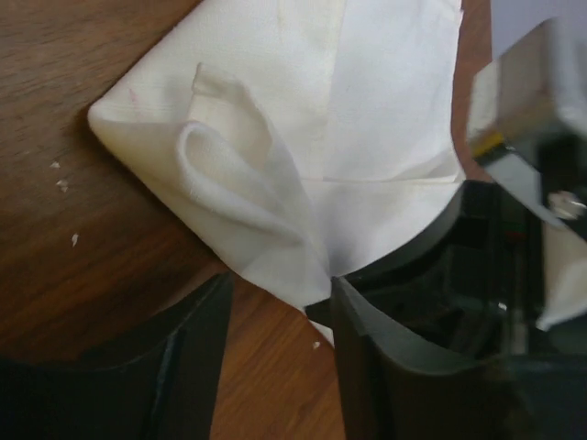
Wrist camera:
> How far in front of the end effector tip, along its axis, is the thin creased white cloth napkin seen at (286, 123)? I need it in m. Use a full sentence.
Projected onto the approach axis, the distance from the fingertips to the thin creased white cloth napkin seen at (286, 123) comes to 0.083 metres.
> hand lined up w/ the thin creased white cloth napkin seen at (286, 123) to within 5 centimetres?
yes
